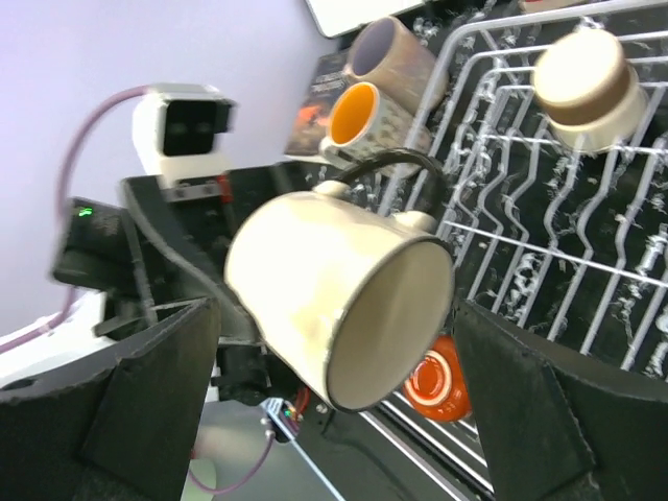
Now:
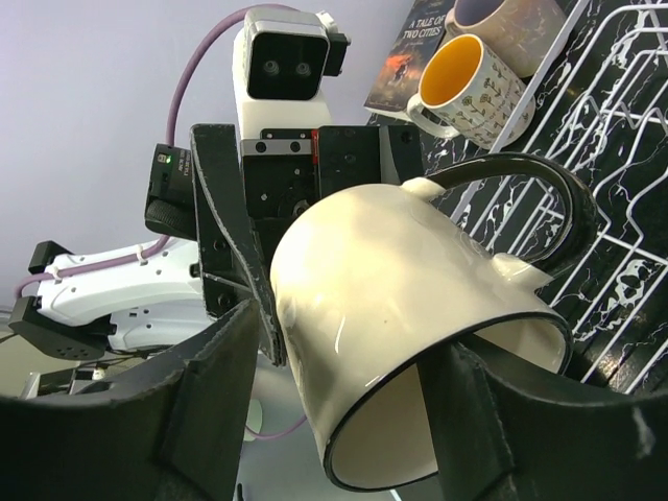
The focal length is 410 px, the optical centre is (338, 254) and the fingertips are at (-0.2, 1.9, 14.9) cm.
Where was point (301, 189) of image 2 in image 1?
[217, 226]
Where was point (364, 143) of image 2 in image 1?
[263, 180]
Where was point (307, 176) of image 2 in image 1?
[219, 215]
